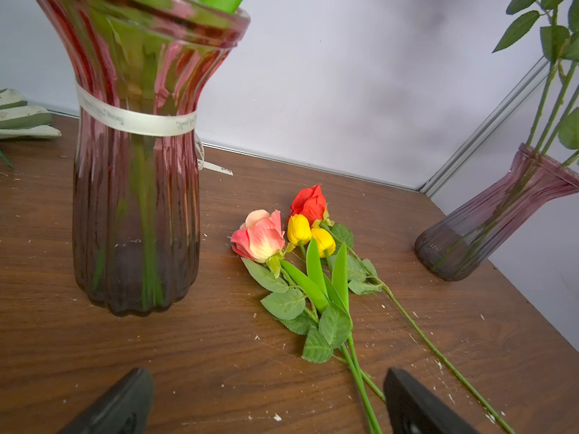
1. The gripper needs to line up with the plain vase @ (147, 50); what side-to-side move does that take?
1.9 inches to the left
2. Estimate how much forward motion is left before the fingertips draw level with the plain vase @ (147, 50).
2.2 inches
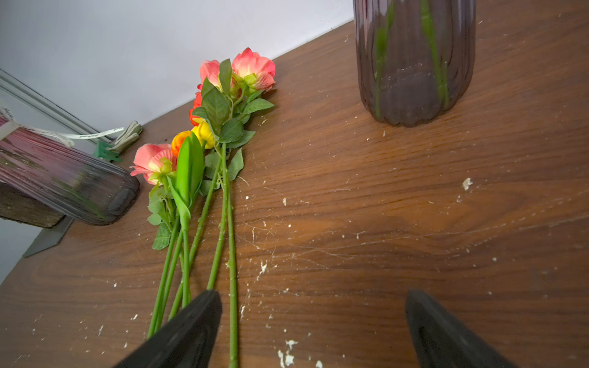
3. The gripper needs to line up with the thin green leafy rose stem @ (176, 221); what side-to-side move does that take?
6.6 inches to the left
4. Estimate how much forward motion is left before the fingertips draw level with the thin green leafy rose stem @ (176, 221).
6.4 inches
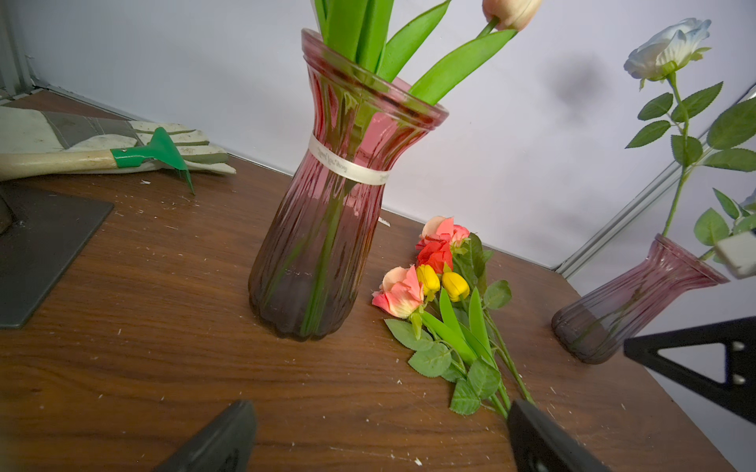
5. The gripper needs to line up with the wooden handle; what side-to-side move does that take?
11.8 inches to the left
6. Estimate how much forward motion is left before the fingertips draw level with the wooden handle.
8.8 inches
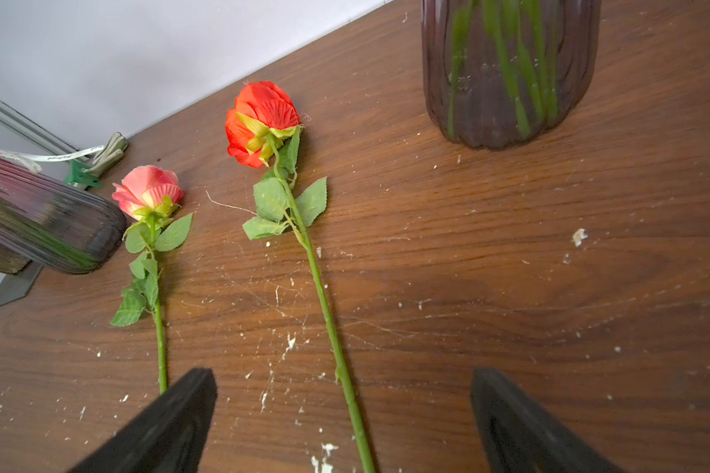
7. The gripper needs to line up with the pink rose; what side-to-side move does that take?
8.7 inches to the left
8. Estimate how much forward motion is left before the fingertips draw level with the pink rose.
10.3 inches
